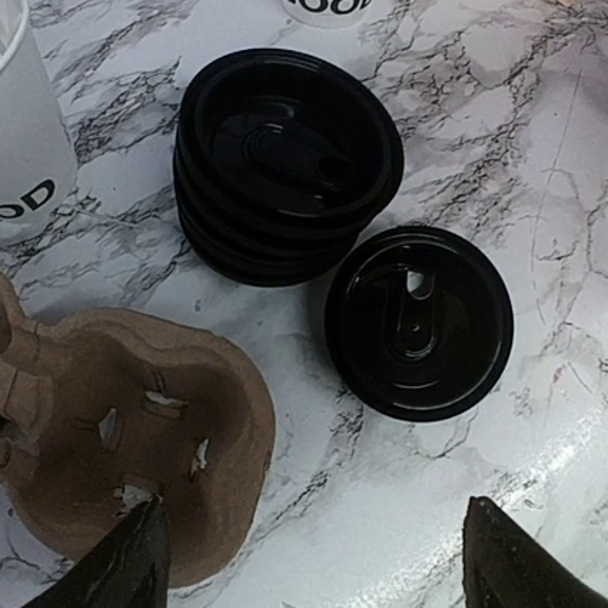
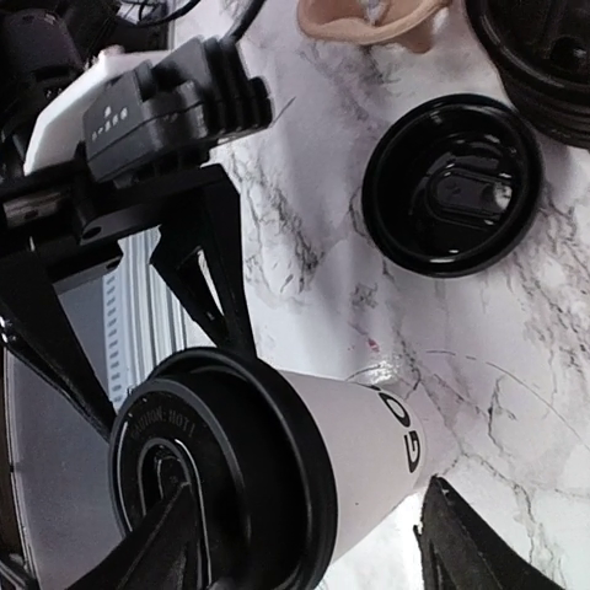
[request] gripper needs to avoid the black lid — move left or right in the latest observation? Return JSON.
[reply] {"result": "left"}
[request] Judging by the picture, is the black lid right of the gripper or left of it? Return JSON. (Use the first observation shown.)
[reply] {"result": "right"}
